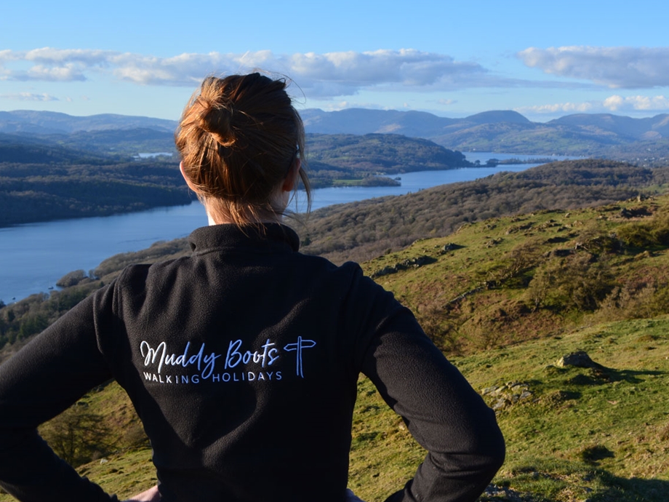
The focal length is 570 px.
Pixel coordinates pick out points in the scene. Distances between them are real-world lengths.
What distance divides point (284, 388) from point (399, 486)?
25.6ft

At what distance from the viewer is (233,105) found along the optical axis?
179cm

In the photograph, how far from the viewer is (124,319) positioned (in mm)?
1835

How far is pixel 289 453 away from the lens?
1724 millimetres

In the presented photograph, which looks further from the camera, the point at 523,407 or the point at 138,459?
the point at 138,459

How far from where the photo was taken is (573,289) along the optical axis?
33397mm

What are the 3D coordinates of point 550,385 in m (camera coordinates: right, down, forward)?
(5.67, 3.53, 14.70)

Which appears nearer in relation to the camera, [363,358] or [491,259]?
[363,358]

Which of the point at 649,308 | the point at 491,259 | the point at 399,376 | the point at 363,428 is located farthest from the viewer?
the point at 491,259

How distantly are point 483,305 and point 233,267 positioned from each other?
36765 mm

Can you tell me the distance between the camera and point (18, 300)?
255ft

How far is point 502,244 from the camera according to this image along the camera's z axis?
49.4 meters

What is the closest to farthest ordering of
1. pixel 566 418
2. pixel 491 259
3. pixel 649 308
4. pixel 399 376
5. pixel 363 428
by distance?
pixel 399 376 → pixel 566 418 → pixel 363 428 → pixel 649 308 → pixel 491 259

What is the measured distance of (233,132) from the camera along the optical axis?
5.82 feet

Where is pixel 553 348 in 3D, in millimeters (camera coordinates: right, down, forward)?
(8428, 3731, 21472)

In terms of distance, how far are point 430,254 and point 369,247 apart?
23.4 meters

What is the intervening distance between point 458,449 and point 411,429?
0.16 metres

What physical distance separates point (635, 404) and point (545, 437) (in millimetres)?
2691

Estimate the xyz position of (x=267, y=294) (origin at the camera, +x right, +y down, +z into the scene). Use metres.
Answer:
(-0.20, 0.13, 1.74)

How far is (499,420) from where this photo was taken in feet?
44.0

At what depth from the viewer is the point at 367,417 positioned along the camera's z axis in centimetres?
1630

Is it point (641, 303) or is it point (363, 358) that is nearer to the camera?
point (363, 358)

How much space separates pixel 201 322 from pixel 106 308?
1.13 feet
